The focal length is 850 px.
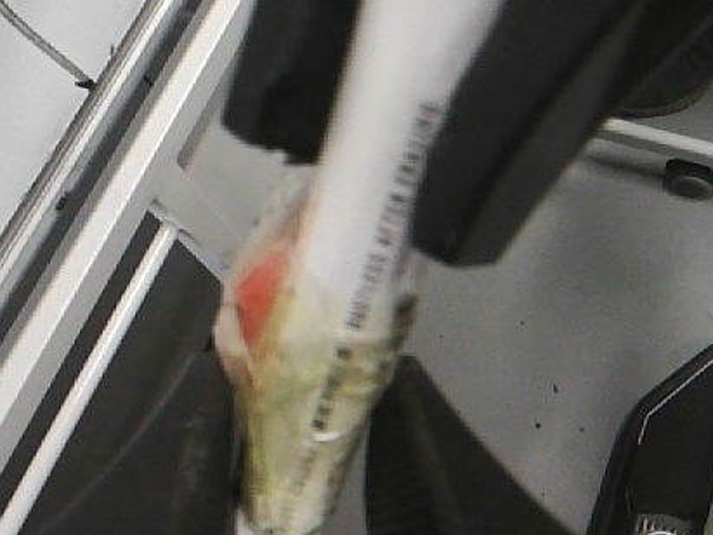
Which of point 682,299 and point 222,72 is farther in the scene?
point 682,299

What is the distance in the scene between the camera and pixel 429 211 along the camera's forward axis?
8.0 centimetres

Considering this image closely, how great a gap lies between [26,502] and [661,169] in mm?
955

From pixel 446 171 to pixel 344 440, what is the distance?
47 millimetres

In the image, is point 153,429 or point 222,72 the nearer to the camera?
point 153,429

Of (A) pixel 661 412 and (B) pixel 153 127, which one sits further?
(A) pixel 661 412

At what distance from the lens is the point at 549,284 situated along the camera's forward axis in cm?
111.5

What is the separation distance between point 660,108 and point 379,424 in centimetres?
115.7

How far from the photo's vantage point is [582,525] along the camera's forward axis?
100.9 cm

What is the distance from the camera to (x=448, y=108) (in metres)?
0.075

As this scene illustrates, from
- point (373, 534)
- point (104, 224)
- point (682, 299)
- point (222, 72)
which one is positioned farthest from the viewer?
point (682, 299)

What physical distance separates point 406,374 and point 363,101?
41mm

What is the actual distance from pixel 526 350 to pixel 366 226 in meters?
1.030

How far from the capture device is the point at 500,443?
1.054 meters

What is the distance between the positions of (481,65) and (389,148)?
0.013 meters

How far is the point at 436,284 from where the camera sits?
113.7cm

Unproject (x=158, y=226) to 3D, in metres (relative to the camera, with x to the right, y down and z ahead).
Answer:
(-0.098, -0.020, 0.419)

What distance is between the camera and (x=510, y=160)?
7.3 cm

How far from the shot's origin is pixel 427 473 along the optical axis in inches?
3.45

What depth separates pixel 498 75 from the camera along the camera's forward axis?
70 millimetres

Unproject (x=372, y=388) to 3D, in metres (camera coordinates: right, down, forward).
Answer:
(0.002, 0.014, 0.104)

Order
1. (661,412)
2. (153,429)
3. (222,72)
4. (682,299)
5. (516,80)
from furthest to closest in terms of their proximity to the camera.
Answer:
(682,299) > (661,412) > (222,72) > (153,429) > (516,80)

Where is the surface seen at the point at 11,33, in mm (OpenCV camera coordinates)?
(-120, -81, 286)
